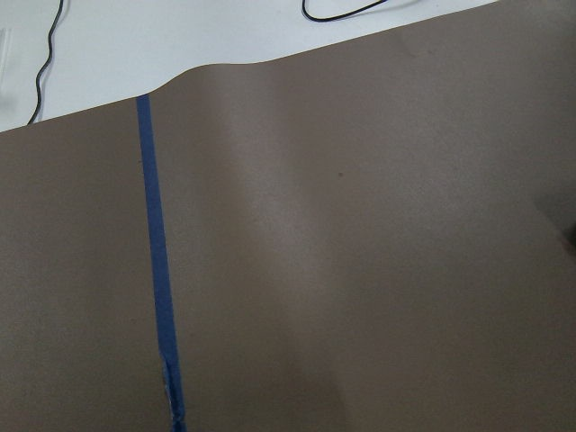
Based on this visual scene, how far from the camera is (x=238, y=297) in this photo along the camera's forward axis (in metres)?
0.237

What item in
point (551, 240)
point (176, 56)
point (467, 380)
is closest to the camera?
point (467, 380)

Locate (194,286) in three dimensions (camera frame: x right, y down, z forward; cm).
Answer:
(-5.4, 4.0, 24.3)

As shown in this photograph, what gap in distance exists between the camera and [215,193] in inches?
10.68

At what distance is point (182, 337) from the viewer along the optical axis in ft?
0.756

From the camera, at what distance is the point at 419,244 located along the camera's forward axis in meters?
0.239

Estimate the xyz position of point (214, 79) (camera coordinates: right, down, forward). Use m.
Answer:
(-0.056, -0.105, 0.317)

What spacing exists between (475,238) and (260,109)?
16.7 centimetres

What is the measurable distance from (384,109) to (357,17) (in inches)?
10.24

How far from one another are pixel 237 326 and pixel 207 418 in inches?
1.88

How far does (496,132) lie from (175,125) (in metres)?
0.218

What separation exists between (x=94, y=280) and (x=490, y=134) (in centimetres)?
26.3

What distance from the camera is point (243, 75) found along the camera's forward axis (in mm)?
318

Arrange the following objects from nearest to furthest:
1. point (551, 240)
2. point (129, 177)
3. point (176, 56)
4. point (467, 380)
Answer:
point (467, 380) < point (551, 240) < point (129, 177) < point (176, 56)

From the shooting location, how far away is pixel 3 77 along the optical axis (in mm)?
509

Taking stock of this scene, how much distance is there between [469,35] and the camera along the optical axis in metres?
0.312

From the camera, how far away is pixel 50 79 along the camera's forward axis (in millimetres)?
498

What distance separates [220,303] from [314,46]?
1.144 ft

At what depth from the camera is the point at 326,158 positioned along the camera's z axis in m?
0.275

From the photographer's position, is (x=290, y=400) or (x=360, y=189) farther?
(x=360, y=189)

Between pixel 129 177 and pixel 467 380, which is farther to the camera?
pixel 129 177

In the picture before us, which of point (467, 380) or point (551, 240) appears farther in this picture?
point (551, 240)

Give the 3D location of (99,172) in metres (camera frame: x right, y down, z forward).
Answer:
(-0.131, -0.032, 0.291)
